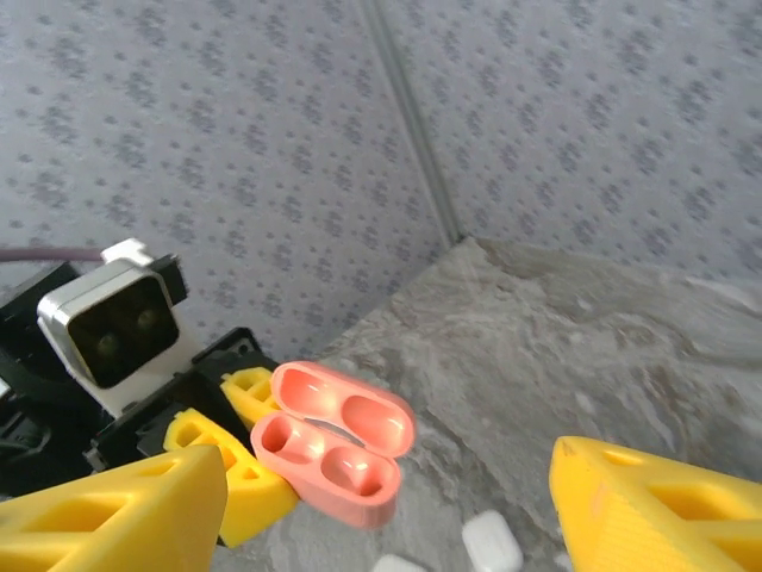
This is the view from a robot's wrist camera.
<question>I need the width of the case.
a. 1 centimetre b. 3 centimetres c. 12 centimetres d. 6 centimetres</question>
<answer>d.</answer>
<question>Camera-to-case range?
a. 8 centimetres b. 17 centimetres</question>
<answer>b.</answer>
